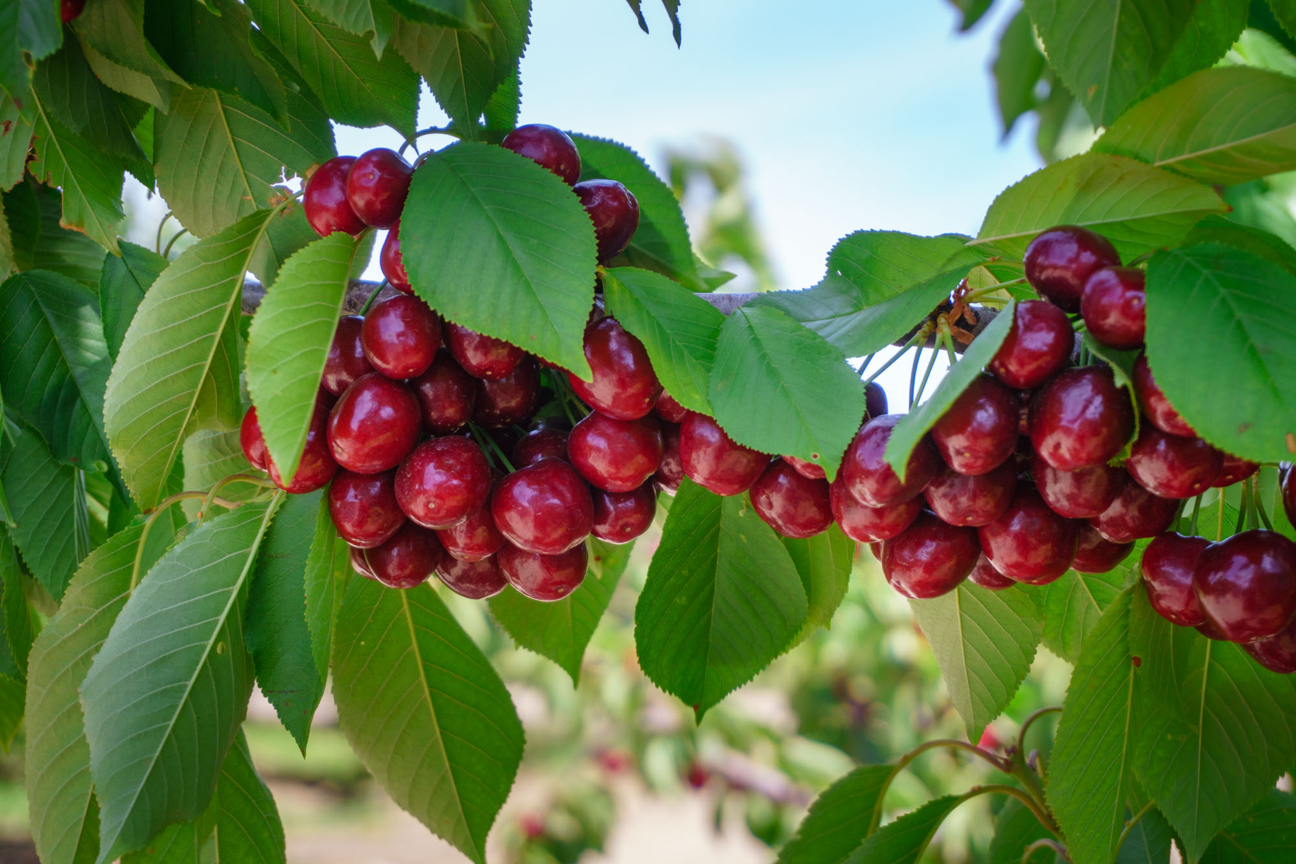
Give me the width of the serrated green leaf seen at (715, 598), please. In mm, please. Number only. 48
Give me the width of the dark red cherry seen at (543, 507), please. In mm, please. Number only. 24
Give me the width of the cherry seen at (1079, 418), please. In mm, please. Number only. 22
